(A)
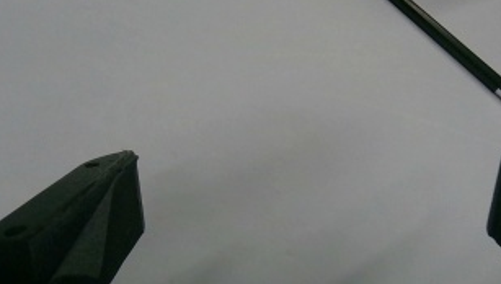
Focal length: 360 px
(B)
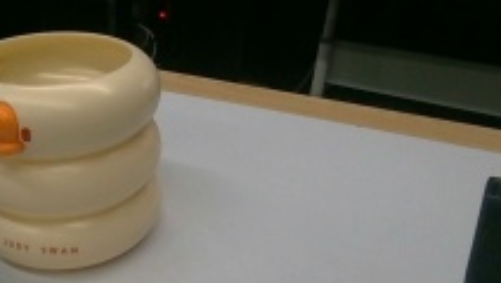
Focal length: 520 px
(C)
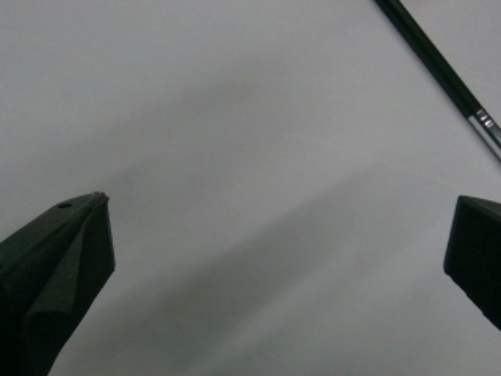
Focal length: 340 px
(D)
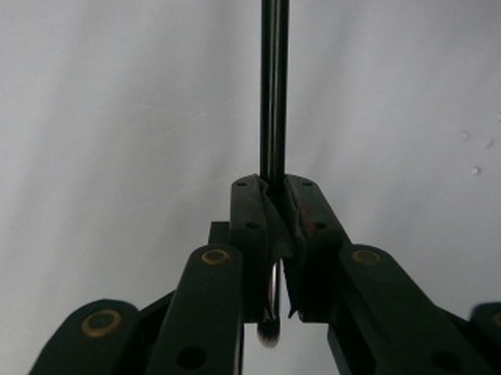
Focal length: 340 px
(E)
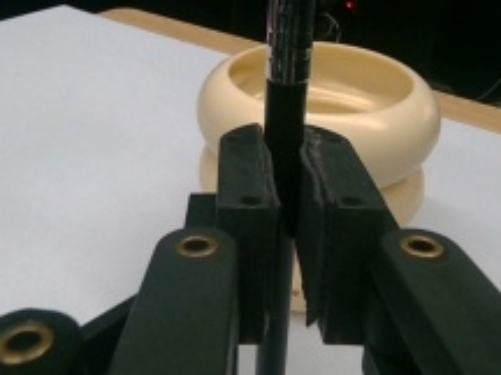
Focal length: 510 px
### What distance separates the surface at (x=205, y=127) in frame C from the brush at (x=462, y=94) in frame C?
0.128 metres.

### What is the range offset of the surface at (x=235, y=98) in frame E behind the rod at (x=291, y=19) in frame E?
0.109 metres.

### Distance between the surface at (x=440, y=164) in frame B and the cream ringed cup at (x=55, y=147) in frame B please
0.273 metres.

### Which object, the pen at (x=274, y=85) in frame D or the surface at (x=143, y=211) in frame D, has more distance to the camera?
The surface at (x=143, y=211) in frame D.

